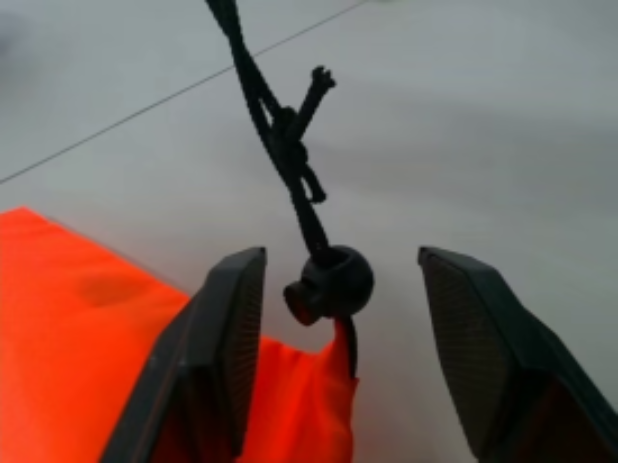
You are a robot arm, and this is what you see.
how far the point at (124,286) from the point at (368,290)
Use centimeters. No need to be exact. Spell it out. eleven centimetres
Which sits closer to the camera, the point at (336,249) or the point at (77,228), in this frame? the point at (336,249)
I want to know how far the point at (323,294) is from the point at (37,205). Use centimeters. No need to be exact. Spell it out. nineteen centimetres
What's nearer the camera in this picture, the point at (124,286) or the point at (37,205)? the point at (124,286)
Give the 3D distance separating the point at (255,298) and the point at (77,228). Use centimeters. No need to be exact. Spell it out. fifteen centimetres
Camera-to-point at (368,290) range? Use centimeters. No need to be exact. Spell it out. ten centimetres
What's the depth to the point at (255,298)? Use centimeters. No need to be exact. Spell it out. nine centimetres
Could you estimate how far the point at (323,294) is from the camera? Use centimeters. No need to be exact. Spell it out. ten centimetres
